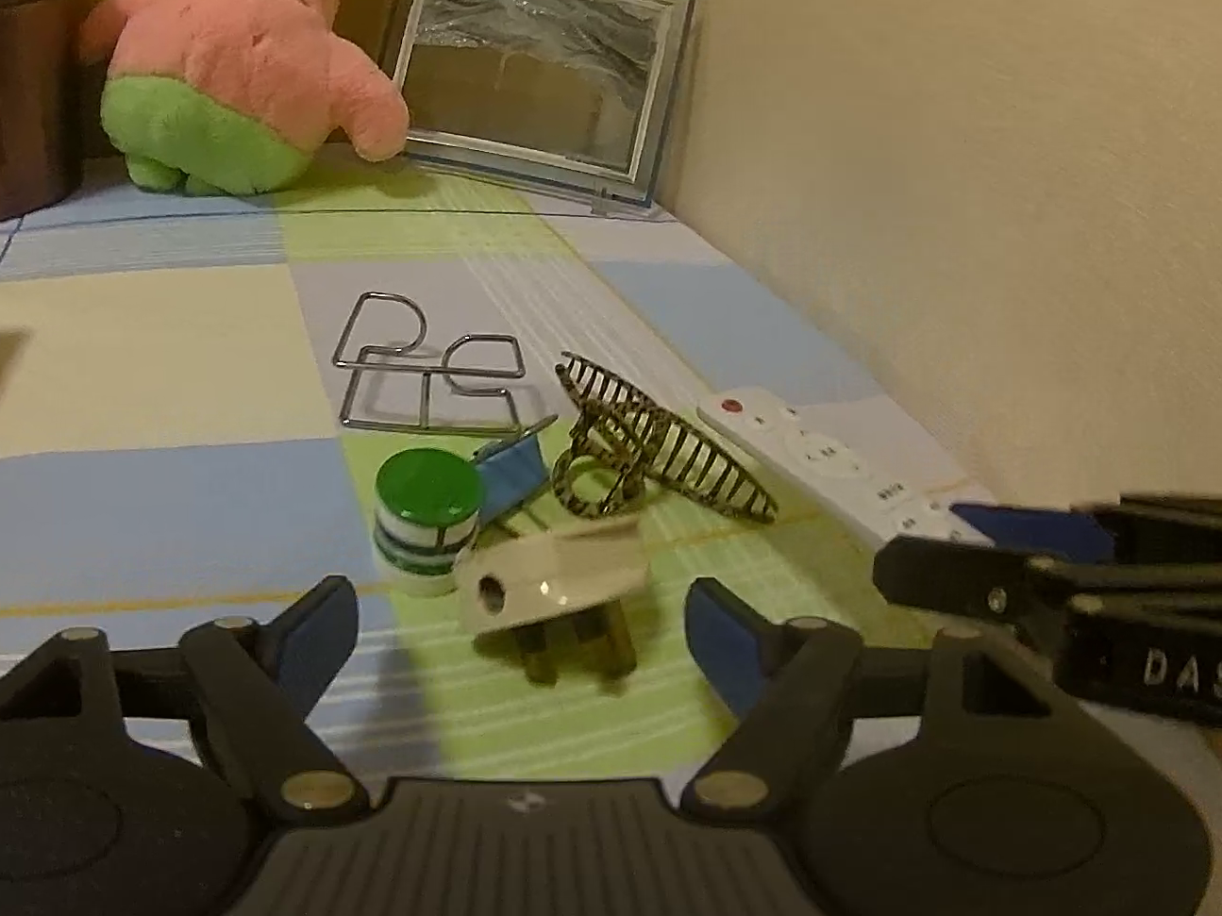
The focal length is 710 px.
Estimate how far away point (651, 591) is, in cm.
21.7
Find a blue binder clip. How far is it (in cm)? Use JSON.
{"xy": [510, 473], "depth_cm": 23.2}
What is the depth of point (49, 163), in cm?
35.9
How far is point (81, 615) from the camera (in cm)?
16.5
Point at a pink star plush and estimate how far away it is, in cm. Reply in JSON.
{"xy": [242, 43], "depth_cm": 33.9}
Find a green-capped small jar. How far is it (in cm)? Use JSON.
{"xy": [426, 511], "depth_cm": 18.6}
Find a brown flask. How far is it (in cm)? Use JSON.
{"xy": [3, 72], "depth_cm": 30.2}
